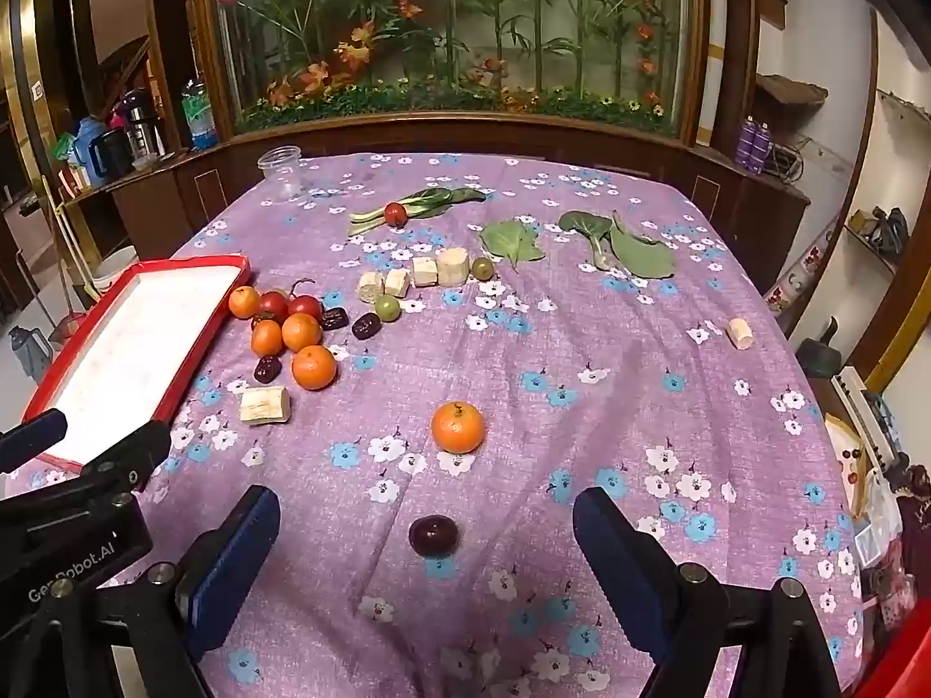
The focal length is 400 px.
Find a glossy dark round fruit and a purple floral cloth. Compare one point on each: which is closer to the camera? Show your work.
Glossy dark round fruit: pixel (433, 535), depth ≈ 21.4 cm
Purple floral cloth: pixel (491, 658), depth ≈ 16.7 cm
Depths: 16.7 < 21.4
Answer: purple floral cloth
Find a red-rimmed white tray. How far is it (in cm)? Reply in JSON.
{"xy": [123, 371], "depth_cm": 33.9}
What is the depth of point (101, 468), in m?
0.105
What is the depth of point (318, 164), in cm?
74.1
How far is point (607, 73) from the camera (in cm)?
102.8
